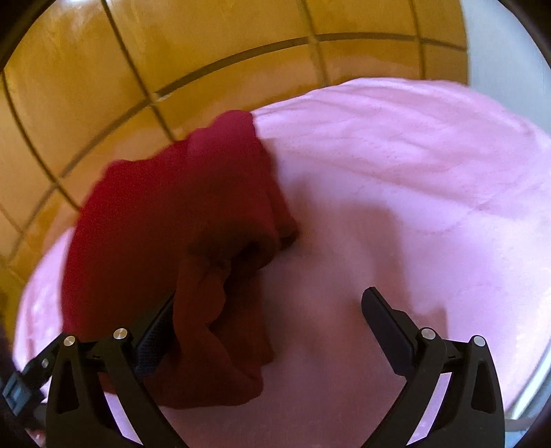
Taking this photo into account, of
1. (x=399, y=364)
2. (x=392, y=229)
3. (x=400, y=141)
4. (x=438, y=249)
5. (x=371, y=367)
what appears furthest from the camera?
(x=400, y=141)

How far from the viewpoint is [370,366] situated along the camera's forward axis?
3.58 inches

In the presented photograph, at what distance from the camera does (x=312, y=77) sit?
414mm

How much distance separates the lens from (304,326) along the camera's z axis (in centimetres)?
12.0

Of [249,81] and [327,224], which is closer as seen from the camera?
[327,224]

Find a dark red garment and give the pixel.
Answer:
(165, 220)

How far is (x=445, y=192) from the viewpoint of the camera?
0.141 meters

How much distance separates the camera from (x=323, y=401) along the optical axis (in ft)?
0.281

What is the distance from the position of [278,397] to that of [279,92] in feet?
1.768

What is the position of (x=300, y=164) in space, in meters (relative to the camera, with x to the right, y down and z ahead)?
(0.028, -0.070, 0.217)

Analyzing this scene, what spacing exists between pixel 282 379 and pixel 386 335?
6.5 cm

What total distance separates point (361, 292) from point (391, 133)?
0.216 metres

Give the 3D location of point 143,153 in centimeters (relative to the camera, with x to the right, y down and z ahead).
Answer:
(-32.4, -19.0, 43.2)

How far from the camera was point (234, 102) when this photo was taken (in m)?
0.420

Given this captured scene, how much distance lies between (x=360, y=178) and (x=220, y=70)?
40.3 cm

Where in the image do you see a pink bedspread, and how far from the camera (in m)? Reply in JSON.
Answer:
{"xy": [414, 193], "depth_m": 0.150}

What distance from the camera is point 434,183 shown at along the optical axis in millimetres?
152

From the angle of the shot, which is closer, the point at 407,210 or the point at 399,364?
the point at 399,364

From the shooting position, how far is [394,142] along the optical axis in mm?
210
